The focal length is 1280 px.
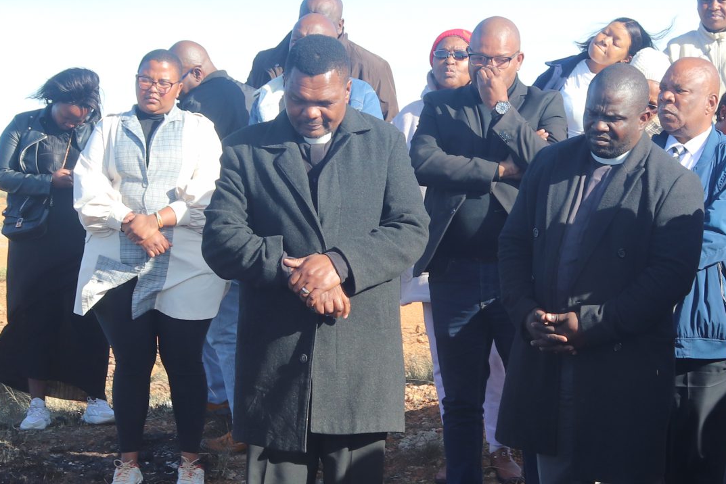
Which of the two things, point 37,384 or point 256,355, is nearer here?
point 256,355

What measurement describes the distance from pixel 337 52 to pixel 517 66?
5.74ft

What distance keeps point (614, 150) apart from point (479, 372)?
1.80m

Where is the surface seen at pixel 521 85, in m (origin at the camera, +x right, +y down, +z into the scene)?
(0.84, -0.83, 6.73)

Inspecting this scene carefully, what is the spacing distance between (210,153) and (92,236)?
0.83 m

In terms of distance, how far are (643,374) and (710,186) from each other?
1.25 meters

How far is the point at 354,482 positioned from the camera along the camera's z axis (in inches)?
195

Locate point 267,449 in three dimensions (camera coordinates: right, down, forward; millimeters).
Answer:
(-368, 805, 4951)

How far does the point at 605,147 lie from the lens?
4958mm

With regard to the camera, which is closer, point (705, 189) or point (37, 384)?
point (705, 189)

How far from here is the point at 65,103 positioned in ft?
28.0

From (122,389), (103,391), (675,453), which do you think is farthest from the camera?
(103,391)

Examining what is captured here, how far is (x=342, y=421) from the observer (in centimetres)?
485

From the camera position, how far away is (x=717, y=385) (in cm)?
572

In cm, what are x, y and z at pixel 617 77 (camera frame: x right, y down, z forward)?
(99, -64, 494)

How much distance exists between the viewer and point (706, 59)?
6.55 meters

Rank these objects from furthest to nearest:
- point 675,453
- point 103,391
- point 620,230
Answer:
point 103,391 → point 675,453 → point 620,230

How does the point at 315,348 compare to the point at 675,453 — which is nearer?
the point at 315,348

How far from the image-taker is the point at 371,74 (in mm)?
8016

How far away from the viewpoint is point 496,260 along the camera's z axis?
6.37 m

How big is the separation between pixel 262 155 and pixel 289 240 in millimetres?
369

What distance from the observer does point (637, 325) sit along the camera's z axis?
4699mm

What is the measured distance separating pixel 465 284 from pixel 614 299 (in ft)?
5.48
